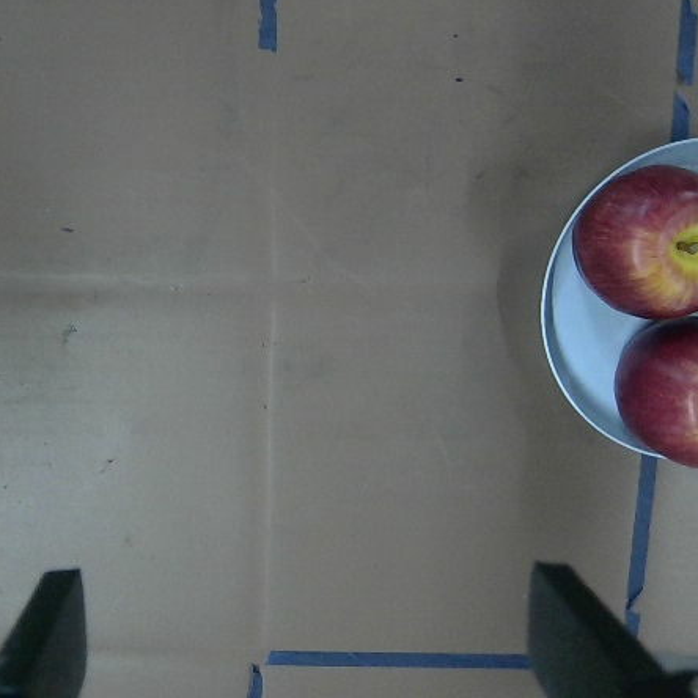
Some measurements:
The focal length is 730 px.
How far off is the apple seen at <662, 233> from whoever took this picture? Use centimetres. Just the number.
35.4
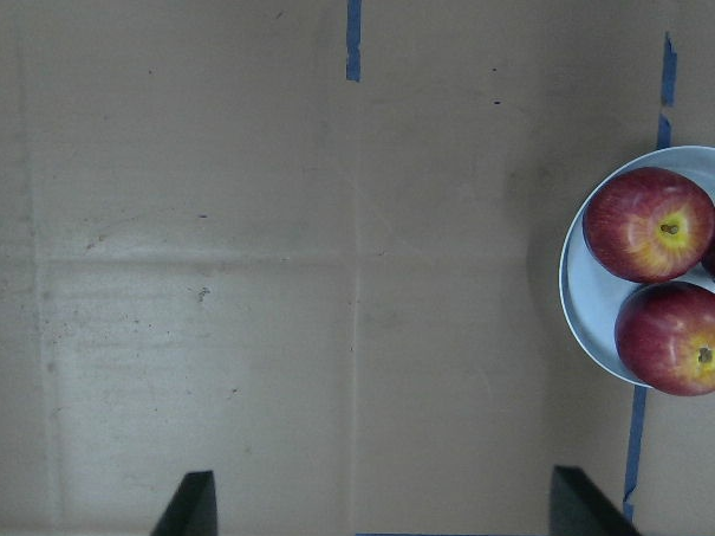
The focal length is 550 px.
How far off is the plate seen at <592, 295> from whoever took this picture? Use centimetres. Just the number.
42.1
